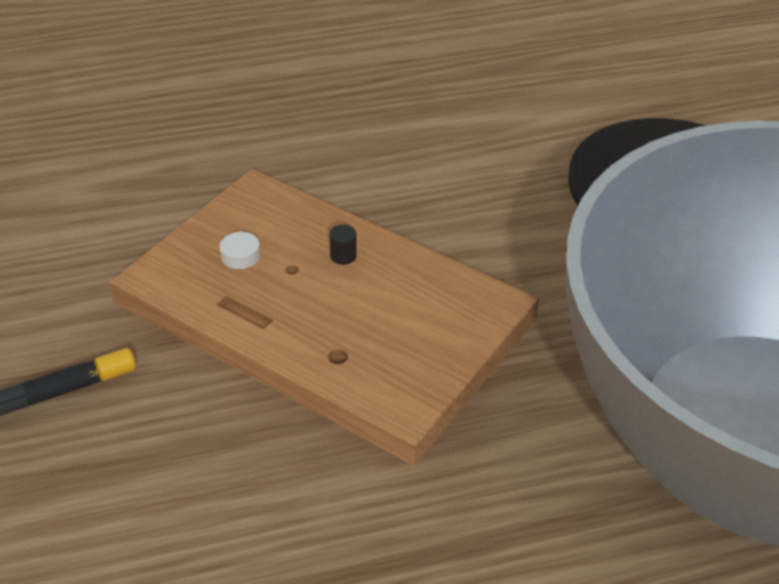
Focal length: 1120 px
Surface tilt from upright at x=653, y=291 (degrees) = 30
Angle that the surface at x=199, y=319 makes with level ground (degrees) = 1
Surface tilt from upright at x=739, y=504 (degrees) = 19
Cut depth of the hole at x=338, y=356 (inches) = 0.2
